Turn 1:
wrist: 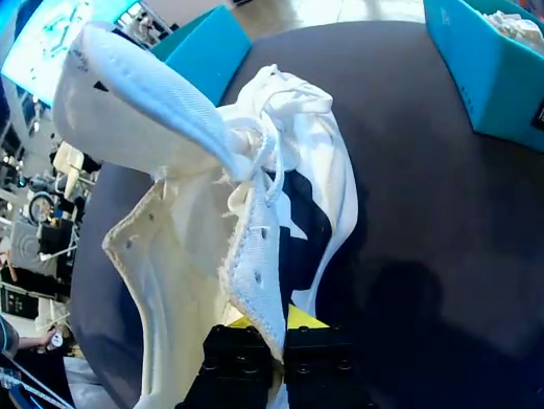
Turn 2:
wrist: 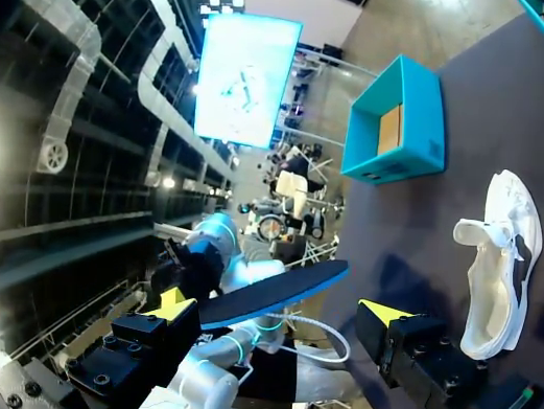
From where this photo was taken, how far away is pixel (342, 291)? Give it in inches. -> about 31.9 inches
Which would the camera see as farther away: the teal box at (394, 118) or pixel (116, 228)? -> pixel (116, 228)
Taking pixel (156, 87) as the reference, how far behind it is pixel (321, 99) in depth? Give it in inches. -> about 48.2 inches
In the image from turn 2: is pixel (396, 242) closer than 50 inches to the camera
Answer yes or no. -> yes
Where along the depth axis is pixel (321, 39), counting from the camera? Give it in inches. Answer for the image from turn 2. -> about 180.6 inches
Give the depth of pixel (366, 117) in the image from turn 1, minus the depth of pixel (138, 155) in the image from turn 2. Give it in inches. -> -158.3 inches
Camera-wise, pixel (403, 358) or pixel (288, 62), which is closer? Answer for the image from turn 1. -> pixel (403, 358)
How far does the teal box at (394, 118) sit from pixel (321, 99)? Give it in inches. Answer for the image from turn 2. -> about 205.9 inches
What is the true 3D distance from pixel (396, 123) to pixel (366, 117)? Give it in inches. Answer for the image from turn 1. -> about 1.5 inches
